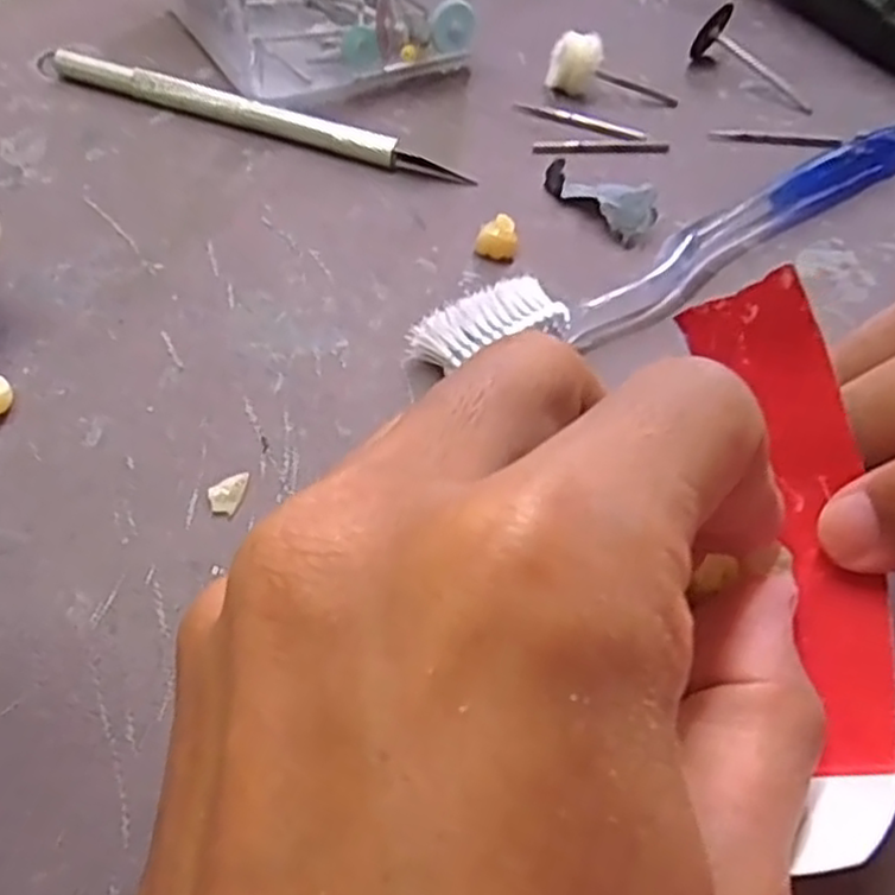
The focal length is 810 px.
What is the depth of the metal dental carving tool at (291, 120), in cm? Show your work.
Edges: (52, 62), (471, 178)
True span parallel to the image plane: about 13.4 cm
Apparent span = sqrt((471 - 52)^2 + (178 - 62)^2) = 435 px
Depth = focal length * true span / apparent span = 810 * 13.4 / 435 = 25.0 cm
